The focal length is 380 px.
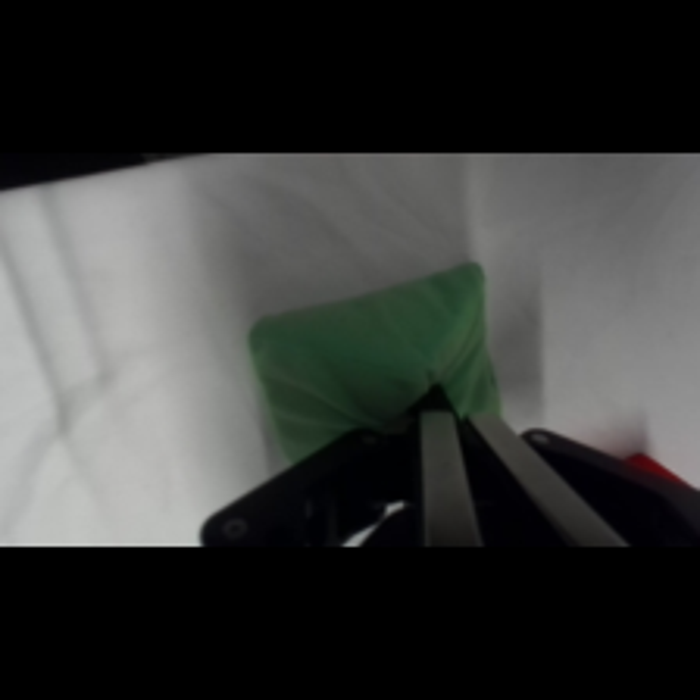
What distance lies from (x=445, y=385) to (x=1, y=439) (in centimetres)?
19.9

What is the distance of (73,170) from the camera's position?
0.489ft

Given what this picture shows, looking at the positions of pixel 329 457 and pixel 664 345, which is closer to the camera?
pixel 329 457

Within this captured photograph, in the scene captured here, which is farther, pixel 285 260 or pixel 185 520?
pixel 185 520

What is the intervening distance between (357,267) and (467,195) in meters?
0.054

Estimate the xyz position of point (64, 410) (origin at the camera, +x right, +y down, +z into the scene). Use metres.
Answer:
(-0.129, 0.025, 0.169)

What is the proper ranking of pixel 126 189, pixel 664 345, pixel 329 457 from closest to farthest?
1. pixel 329 457
2. pixel 126 189
3. pixel 664 345

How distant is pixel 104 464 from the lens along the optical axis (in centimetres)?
17.5

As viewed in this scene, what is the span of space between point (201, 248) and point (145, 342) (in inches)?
1.89

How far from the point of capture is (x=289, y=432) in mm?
162

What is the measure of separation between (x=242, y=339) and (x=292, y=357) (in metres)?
0.027

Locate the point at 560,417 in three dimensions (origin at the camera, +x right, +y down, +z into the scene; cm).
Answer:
(10.0, 3.0, 18.0)

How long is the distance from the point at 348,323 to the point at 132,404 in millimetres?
104

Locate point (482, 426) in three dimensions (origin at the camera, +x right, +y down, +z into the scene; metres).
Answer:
(0.037, 0.020, 0.107)

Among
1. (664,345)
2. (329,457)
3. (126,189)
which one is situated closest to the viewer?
(329,457)

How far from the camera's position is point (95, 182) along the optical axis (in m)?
0.150

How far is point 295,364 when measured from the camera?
15.5cm

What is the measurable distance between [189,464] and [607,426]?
0.655ft

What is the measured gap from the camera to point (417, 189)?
0.513 feet

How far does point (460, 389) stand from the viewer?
0.526 ft

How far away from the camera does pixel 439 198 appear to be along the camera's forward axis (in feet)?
0.517

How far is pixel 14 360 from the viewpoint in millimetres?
164

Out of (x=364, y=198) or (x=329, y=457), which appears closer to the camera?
(x=329, y=457)
